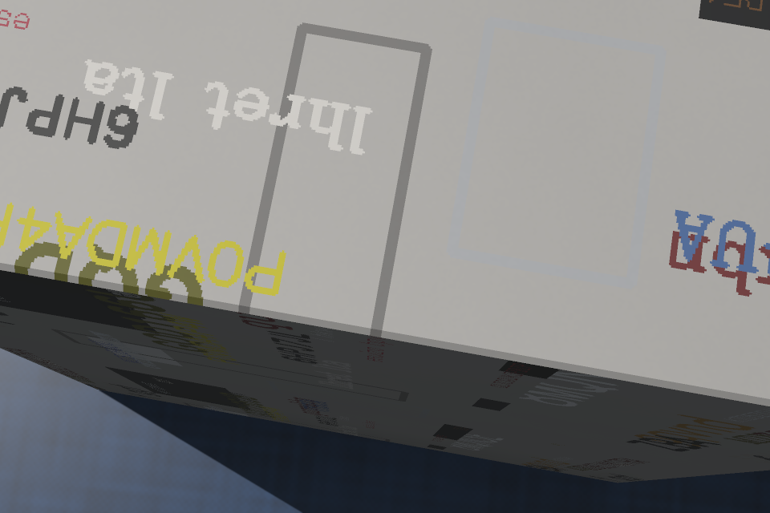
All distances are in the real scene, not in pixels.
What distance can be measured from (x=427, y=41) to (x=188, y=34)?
32 mm

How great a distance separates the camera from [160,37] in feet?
0.481

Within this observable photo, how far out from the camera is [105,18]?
0.147 m

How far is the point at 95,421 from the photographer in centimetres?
35.5

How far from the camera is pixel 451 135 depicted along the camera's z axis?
0.474 ft

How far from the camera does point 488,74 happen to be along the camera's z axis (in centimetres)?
14.6

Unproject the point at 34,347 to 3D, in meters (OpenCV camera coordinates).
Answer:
(-0.078, 0.020, 0.244)

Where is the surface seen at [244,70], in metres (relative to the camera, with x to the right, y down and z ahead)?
(-0.019, -0.025, 0.146)

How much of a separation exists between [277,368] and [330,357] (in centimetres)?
3.1

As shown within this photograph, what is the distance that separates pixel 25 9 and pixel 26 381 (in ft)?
0.765

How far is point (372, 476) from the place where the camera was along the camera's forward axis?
353 millimetres

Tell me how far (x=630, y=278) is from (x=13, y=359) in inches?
10.59

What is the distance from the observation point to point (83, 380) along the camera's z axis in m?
0.324

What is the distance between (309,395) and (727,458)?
0.088 metres

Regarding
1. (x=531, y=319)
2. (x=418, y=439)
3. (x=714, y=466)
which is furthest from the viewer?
(x=418, y=439)

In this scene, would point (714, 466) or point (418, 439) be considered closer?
point (714, 466)

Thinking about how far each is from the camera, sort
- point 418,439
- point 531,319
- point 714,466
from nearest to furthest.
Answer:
point 531,319 < point 714,466 < point 418,439

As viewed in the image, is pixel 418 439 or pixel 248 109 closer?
pixel 248 109

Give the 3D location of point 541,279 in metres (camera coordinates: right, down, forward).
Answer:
(0.020, 0.003, 0.140)

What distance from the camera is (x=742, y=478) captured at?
0.355 metres

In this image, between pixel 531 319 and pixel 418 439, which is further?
pixel 418 439

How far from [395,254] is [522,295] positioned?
0.017 meters

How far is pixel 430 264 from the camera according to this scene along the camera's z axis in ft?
0.461
